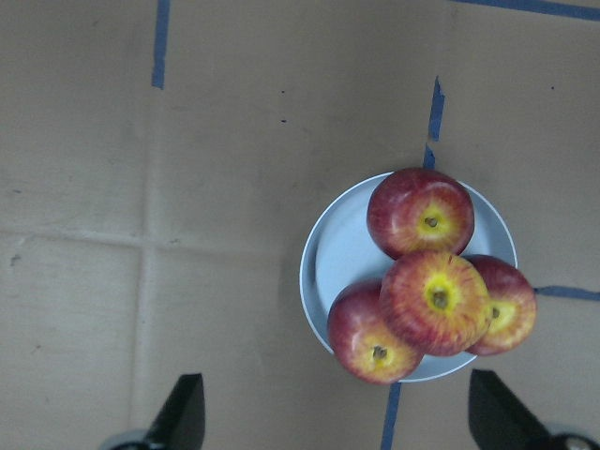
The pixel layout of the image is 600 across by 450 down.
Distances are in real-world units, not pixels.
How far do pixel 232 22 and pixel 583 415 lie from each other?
470 mm

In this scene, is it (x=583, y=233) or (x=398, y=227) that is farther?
(x=583, y=233)

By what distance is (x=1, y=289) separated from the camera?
386 millimetres

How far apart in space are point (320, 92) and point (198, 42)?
0.11m

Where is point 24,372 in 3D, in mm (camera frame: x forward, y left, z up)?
(395, 252, -134)

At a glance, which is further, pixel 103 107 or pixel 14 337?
pixel 14 337

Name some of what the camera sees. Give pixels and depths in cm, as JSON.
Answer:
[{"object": "pale blue-grey plate", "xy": [343, 254], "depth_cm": 37.7}, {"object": "apple", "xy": [433, 302], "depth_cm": 27.5}]

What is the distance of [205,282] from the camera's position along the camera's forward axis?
38.5cm

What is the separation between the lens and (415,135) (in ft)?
1.21

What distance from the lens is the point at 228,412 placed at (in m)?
0.40

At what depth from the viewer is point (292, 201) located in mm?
376

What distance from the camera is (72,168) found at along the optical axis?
0.37m

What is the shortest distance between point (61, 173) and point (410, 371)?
0.33 metres

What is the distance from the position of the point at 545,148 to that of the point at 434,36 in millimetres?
134

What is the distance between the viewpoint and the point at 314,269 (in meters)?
0.38

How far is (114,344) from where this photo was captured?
0.39 meters

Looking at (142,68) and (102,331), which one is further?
(102,331)

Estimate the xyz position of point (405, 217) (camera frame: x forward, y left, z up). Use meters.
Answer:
(0.304, -0.073, 0.007)
